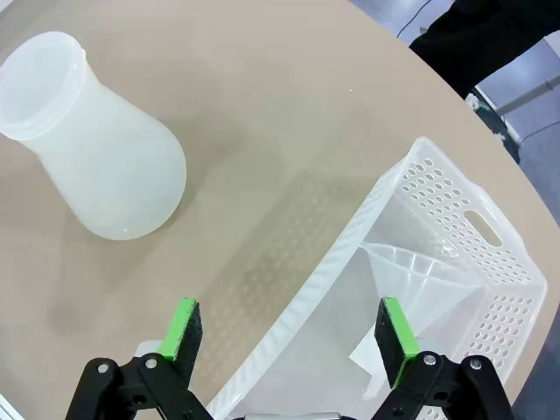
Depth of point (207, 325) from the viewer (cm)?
I'd estimate 24.7 centimeters.

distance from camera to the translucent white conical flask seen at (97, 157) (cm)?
Roughly 13.6 centimeters.

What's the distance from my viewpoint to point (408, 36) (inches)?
It's roughly 54.7 inches from the lens.

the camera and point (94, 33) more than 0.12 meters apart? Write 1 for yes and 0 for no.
1

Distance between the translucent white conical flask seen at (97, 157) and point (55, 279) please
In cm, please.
16.5 centimeters or so.

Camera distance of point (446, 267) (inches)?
Approximately 11.6 inches.

